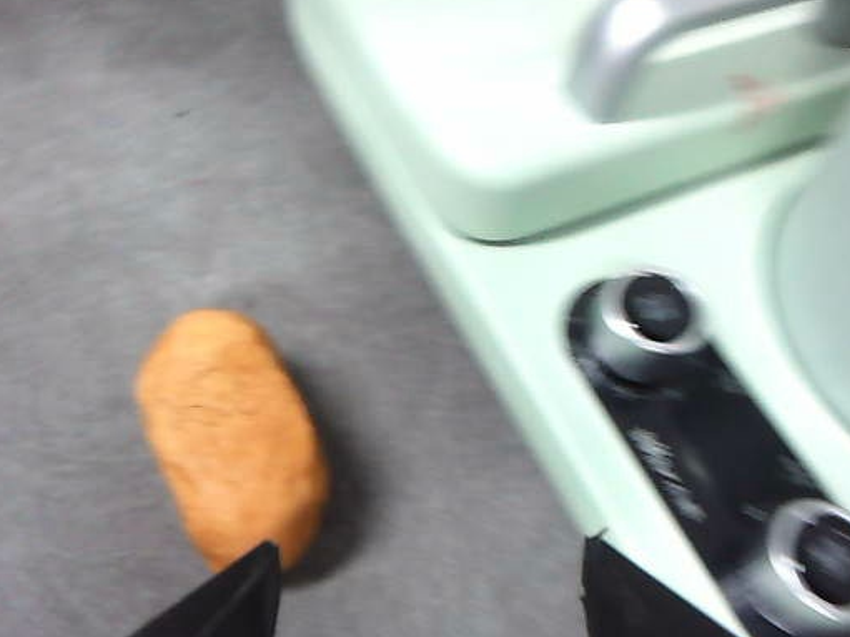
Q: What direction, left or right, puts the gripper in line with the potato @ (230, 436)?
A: left
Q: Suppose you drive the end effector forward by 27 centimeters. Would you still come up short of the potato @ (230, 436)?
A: No.
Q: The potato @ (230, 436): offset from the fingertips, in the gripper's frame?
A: Left: 6.3 centimeters, down: 2.8 centimeters, forward: 10.9 centimeters.
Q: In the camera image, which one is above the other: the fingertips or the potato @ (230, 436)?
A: The potato @ (230, 436).
